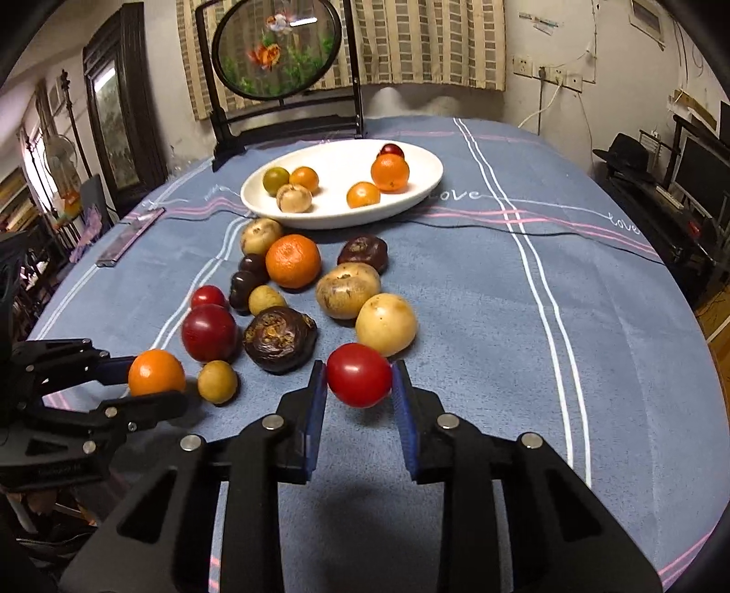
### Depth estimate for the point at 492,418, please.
13 cm.

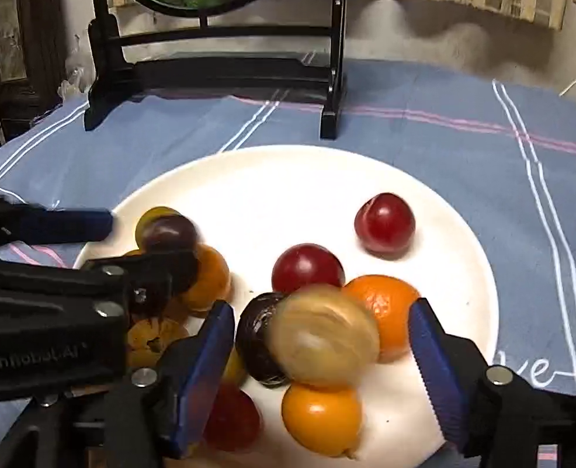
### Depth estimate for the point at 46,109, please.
119 cm.

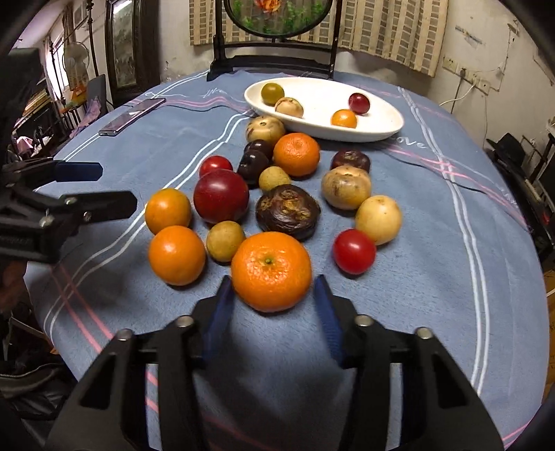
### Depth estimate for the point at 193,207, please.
17 cm.

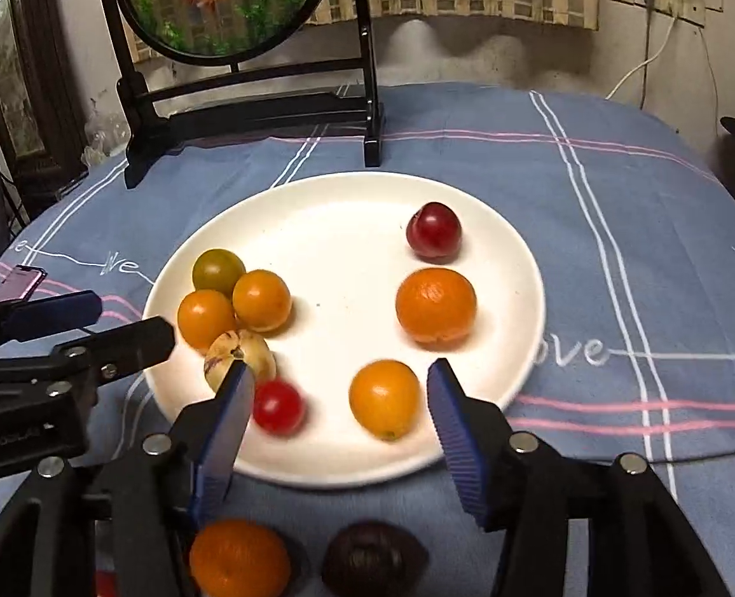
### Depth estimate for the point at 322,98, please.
43 cm.

